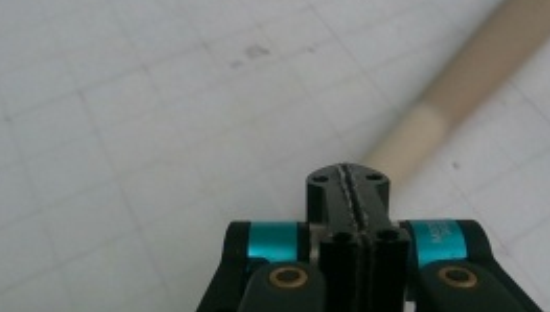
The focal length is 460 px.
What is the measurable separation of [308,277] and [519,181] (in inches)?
4.20

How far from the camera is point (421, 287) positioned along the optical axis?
0.067 meters

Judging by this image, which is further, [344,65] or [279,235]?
[344,65]

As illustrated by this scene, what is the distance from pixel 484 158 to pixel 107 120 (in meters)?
0.127

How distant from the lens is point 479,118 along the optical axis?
158 millimetres

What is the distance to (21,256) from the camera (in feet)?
0.432

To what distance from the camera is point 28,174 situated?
0.481 ft

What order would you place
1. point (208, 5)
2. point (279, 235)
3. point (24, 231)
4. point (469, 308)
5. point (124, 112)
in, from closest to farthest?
point (469, 308)
point (279, 235)
point (24, 231)
point (124, 112)
point (208, 5)

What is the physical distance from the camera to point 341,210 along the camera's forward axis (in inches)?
3.28

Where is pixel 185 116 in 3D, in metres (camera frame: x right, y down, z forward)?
(-0.030, -0.013, 0.157)

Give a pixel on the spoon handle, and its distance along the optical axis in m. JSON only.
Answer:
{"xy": [469, 63], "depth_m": 0.169}

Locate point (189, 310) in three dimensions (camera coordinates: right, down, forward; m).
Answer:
(-0.023, 0.042, 0.122)

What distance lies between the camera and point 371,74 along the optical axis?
0.168m

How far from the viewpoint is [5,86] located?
16.5 cm

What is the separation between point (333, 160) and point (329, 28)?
60 mm

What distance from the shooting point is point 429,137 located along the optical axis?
15.2cm

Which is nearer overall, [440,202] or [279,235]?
[279,235]

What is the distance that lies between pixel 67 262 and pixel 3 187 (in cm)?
3.6
